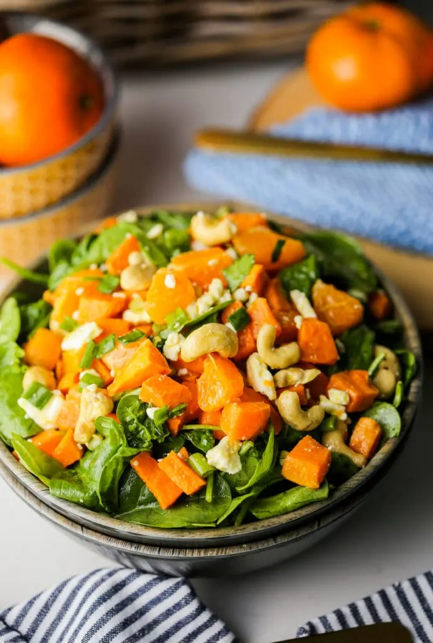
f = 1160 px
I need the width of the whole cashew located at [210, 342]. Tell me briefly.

The breadth of the whole cashew located at [210, 342] is about 1.3 cm.

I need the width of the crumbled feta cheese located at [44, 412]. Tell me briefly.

The breadth of the crumbled feta cheese located at [44, 412] is about 1.7 cm.

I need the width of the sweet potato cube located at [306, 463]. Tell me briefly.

The breadth of the sweet potato cube located at [306, 463] is about 1.8 cm.

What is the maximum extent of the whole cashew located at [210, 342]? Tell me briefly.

The longest side of the whole cashew located at [210, 342] is approximately 2.4 cm.

